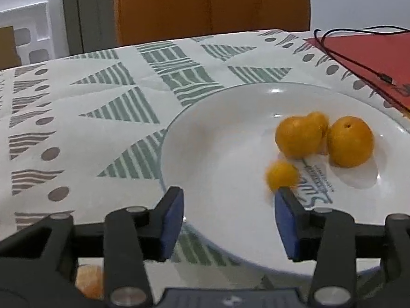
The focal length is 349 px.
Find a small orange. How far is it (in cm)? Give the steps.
Location: (283, 175)
Opposite edges: (265, 178), (298, 171)
Size in the image = sqrt((298 - 265)^2 + (178 - 171)^2) = 34 px
Real size ≈ 2.5 cm
Distance = focal length * real size / size in the image = 349 * 2.5 / 34 = 25.7 cm
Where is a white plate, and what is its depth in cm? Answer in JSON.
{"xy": [216, 127], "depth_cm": 28.8}
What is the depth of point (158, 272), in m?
0.19
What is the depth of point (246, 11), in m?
0.80
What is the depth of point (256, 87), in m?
0.32
